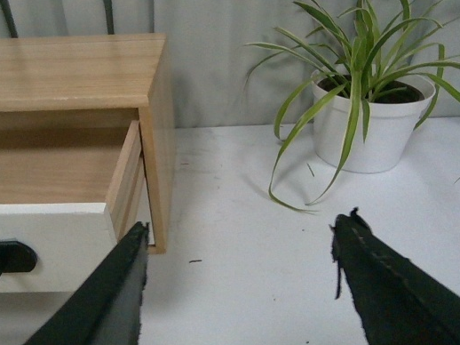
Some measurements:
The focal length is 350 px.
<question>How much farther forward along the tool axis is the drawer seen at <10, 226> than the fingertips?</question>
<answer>about 0.091 m</answer>
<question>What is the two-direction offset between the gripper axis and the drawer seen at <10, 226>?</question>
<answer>left 0.126 m / down 0.086 m</answer>
